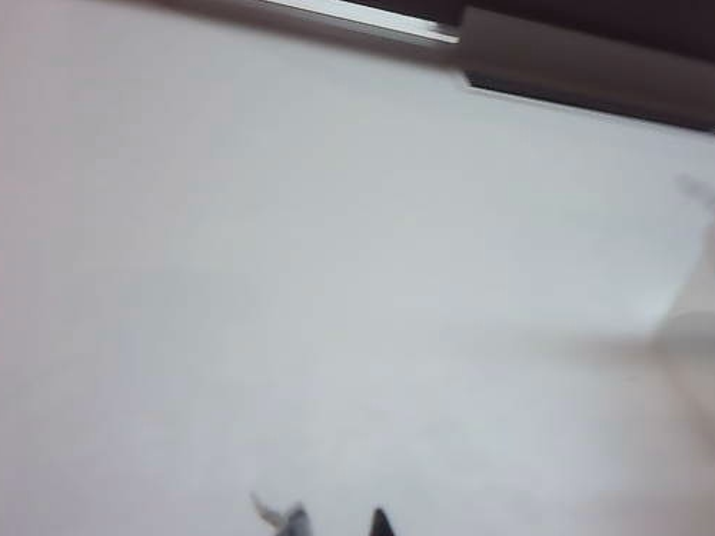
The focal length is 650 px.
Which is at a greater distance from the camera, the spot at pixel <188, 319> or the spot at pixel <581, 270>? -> Ranking the spot at pixel <188, 319> and the spot at pixel <581, 270> by depth, the farther comes out as the spot at pixel <581, 270>.
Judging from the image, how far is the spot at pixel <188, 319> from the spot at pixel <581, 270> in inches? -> Measured point to point, the spot at pixel <188, 319> and the spot at pixel <581, 270> are 9.9 inches apart.
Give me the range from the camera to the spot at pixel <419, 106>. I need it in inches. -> The camera sees the spot at pixel <419, 106> at a depth of 22.6 inches.
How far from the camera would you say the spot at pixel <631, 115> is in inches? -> The image puts the spot at pixel <631, 115> at a depth of 27.8 inches.
